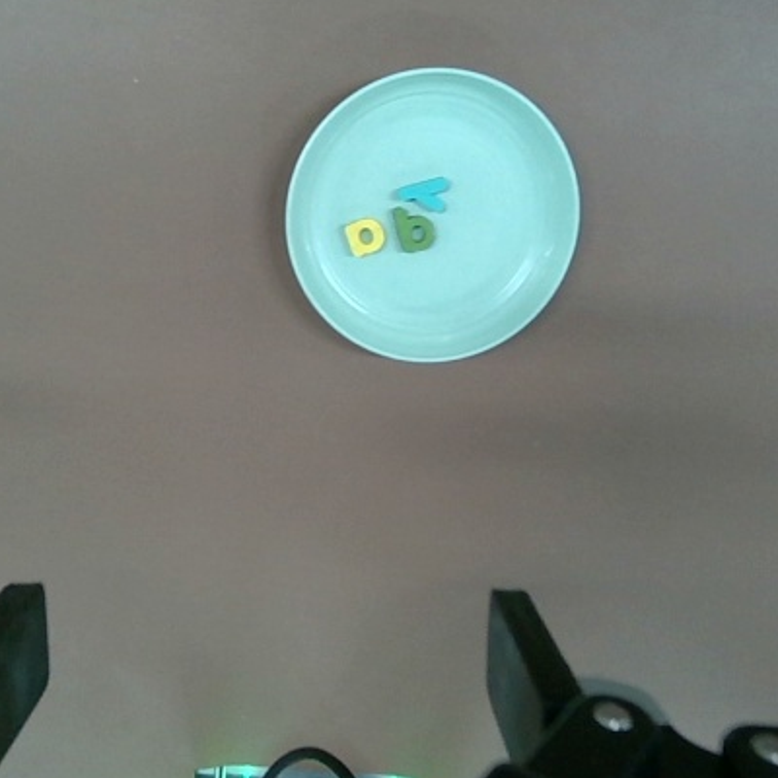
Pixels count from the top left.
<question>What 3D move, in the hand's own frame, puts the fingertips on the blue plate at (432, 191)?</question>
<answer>3.5 in to the right, then 4.5 in up, then 14.6 in forward.</answer>
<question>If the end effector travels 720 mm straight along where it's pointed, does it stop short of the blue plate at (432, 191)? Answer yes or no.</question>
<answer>No.</answer>
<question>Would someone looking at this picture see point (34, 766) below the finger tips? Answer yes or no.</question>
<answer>Yes.</answer>
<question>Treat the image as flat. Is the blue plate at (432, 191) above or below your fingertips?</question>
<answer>Above.</answer>
